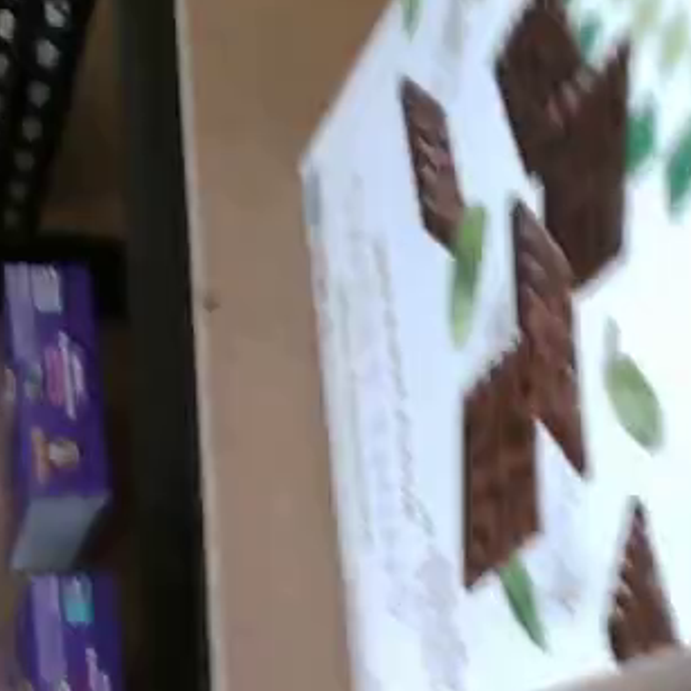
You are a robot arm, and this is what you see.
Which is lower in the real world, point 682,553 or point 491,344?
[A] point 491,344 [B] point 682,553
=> A
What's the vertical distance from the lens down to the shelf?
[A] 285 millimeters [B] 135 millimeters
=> A
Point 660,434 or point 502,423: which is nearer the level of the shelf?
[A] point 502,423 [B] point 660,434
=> A
